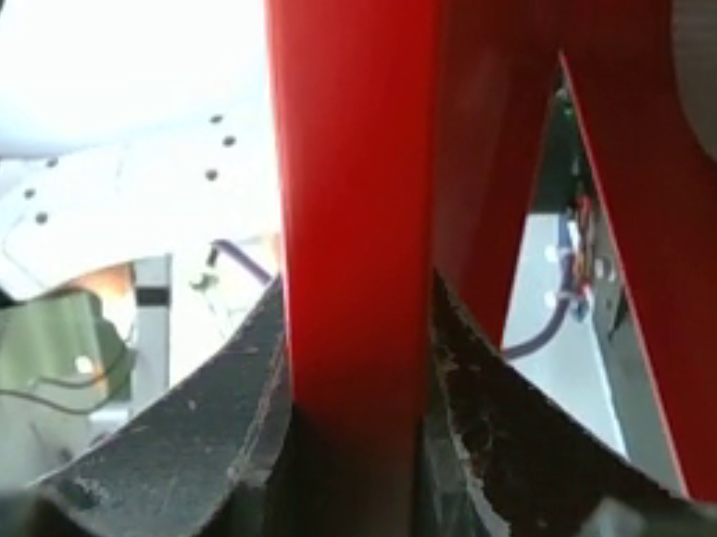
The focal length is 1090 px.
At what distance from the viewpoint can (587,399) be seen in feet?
1.889

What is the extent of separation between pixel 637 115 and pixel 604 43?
3.3cm

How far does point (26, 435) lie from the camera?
891 millimetres

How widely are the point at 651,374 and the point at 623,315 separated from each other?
25.5 centimetres

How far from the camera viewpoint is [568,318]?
61.4 cm

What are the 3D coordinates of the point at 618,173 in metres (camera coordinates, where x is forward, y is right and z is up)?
(0.304, 0.073, 0.027)

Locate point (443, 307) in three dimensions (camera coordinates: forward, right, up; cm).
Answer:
(12.2, 0.9, -0.4)

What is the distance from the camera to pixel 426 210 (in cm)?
8.7

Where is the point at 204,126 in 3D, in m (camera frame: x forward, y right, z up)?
(0.564, -0.080, 0.074)

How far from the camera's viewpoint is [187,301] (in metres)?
0.998

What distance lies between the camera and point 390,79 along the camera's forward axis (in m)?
0.080

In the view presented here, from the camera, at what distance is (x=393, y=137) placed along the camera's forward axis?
0.272ft

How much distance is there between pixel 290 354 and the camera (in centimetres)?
9.9

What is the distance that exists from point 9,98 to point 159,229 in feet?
1.328

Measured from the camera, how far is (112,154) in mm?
578

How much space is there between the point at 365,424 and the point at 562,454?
22mm
